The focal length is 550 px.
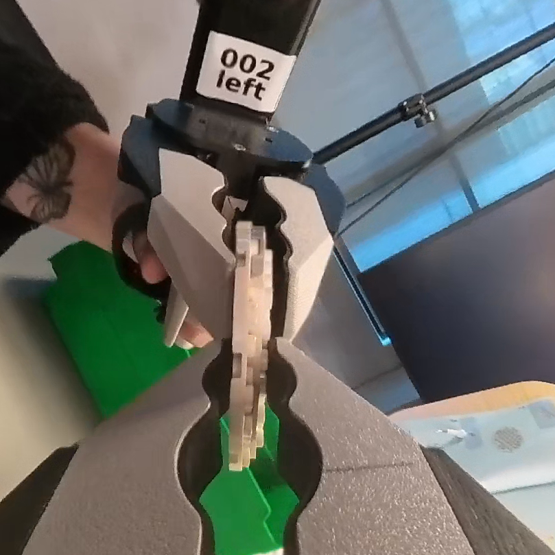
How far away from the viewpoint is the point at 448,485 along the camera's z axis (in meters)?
0.084

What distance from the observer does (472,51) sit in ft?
9.077

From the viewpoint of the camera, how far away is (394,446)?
9.3 cm

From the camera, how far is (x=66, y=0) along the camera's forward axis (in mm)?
2743

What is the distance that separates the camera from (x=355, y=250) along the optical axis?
300.3cm

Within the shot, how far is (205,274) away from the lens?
0.555 feet
